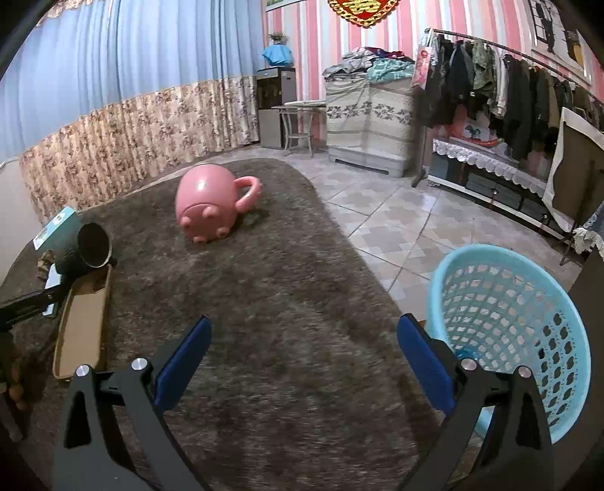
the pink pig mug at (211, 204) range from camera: 0.2m.
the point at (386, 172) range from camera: 1.9m.
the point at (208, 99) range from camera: 2.1m.
